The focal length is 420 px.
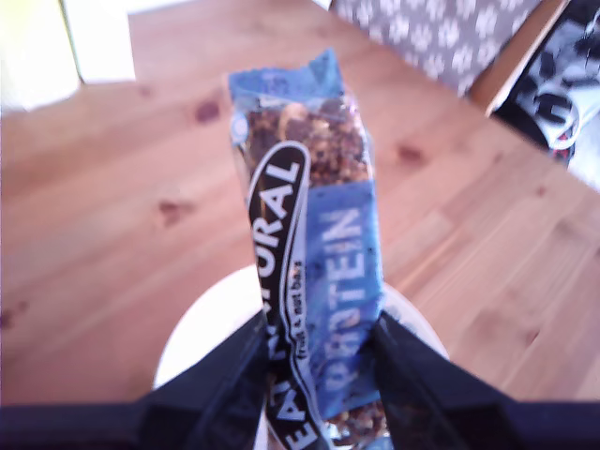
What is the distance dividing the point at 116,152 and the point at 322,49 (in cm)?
31.8

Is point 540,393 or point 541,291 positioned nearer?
point 540,393

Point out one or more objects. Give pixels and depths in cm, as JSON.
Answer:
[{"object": "snackbar", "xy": [313, 253], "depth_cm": 11.6}]

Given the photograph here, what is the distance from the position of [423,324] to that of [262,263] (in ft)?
0.719

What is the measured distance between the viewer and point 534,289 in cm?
38.8

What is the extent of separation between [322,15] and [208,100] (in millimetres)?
276

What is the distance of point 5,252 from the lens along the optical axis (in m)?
0.323

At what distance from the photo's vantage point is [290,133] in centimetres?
11.2

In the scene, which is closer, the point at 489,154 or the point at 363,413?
the point at 363,413

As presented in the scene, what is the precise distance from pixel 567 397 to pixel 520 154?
0.953 ft

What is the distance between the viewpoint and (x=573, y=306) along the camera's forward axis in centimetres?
38.3

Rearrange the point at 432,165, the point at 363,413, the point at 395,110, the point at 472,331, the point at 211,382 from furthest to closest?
1. the point at 395,110
2. the point at 432,165
3. the point at 472,331
4. the point at 363,413
5. the point at 211,382

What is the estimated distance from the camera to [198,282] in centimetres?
33.4

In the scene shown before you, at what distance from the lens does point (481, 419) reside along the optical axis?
6.3 cm

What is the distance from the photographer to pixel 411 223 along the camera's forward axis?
1.351 ft

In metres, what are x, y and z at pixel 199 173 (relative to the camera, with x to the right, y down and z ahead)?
(-0.102, -0.054, 0.404)

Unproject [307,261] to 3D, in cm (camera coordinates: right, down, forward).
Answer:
(0.0, 0.8, 11.6)

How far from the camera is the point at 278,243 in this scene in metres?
0.113
